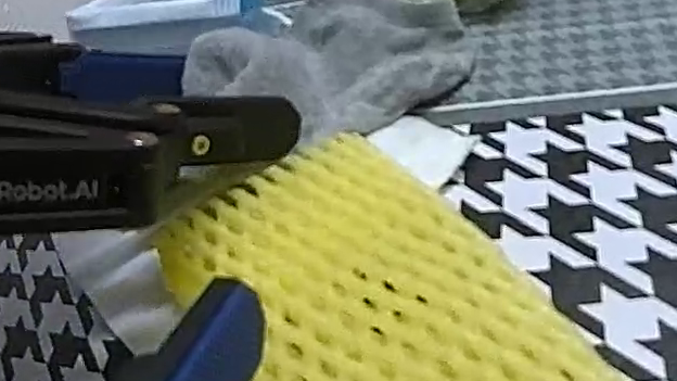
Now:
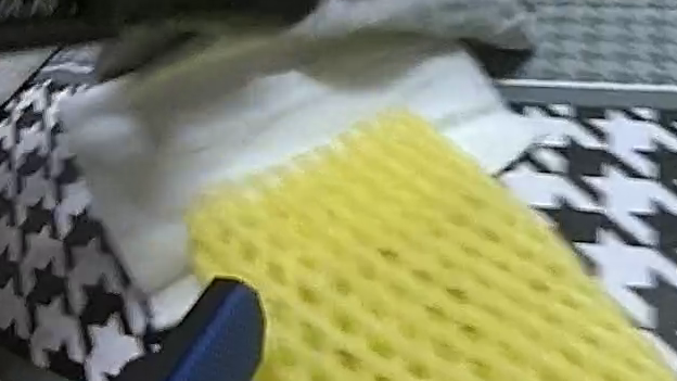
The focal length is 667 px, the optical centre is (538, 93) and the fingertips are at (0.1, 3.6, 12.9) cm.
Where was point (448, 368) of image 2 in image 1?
[382, 352]
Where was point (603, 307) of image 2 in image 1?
[520, 289]
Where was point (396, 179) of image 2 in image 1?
[337, 192]
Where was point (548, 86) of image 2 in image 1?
[449, 110]
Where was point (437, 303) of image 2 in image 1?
[373, 296]
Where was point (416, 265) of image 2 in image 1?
[355, 265]
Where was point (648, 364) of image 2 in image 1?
[559, 335]
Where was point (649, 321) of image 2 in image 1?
[551, 299]
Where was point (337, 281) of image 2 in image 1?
[288, 284]
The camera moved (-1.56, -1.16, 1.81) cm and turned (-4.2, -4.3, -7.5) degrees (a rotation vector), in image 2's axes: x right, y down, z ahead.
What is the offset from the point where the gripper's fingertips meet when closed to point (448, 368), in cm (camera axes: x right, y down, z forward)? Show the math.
In image 1: (382, 352)
Lens distortion: noticeable, but triangulation still works here
With the camera's turn undone = (382, 352) rotated by (4.2, 4.3, 7.5) degrees = (409, 275)
Disparity in y = 275 − 368 = -93 px
Pixels from centre = 275 − 93 = 182 px
Depth = (focal length × move down − pixels from centre × move ahead) / disparity = (667 × (-1.16) − 182 × 1.81) / (-93) = (-773.72 − 329.42) / (-93) = -1103.14 / (-93) = 11.9 cm
Right of the camera ≈ -1.7 cm
Down from the camera ≈ 5.2 cm
From the fingertips = (right, down, depth) − fingertips = (-1.7, 5.2, 11.9) − (0.1, 3.6, 12.9) = (-1.8, 1.6, -1.0) cm
Between the fingers? maybe
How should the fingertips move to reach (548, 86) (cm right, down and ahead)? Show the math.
In image 1: (449, 110)
Lens distortion: small
With the camera's turn undone = (449, 110) rotated by (4.2, 4.3, 7.5) degrees = (501, 53)
Disparity in x = 501 − 548 = -47 px
Pixels from centre = 501 − 538 = -37 px
Depth = (focal length × move right − pixels from centre × move ahead) / disparity = (667 × (-1.56) − (-37) × 1.81) / (-47) = (-1040.52 − (-66.97)) / (-47) = -973.55 / (-47) = 20.7 cm
Right of the camera = (x − centre x) × depth / focal length = (548 − 538) × 20.7 / 667 = 0.3 cm
Down from the camera = (y − centre y) × depth / focal length = (86 − 93) × 20.7 / 667 = -0.2 cm
From the fingertips = (right, down, depth) − fingertips = (0.3, -0.2, 20.7) − (0.1, 3.6, 12.9) = (0.2, -3.8, 7.8) cm
Between the fingers? no
